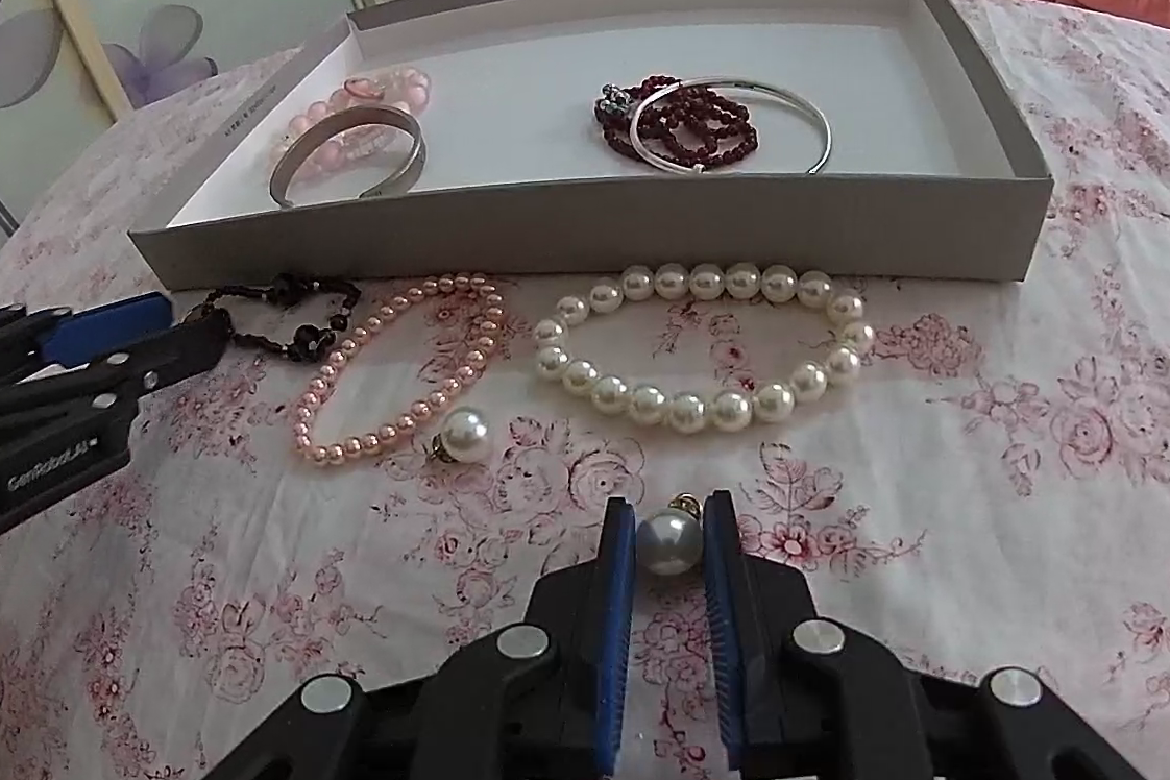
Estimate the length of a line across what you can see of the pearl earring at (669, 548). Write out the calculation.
True size ≈ 1.4 cm
Endpoints: (669, 503), (669, 576)
Size in the image = 576 − 503 = 73 px
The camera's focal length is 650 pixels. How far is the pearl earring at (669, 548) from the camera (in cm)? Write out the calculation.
Distance from the camera = focal length × true size ÷ size in the image = 650 × 1.4 ÷ 73 = 12.5 cm
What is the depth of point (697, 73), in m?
0.25
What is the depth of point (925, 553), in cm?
11.7
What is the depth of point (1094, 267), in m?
0.16
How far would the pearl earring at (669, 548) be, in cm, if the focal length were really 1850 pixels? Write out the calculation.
Distance from the camera = focal length × true size ÷ size in the image = 1850 × 1.4 ÷ 73 = 35.5 cm
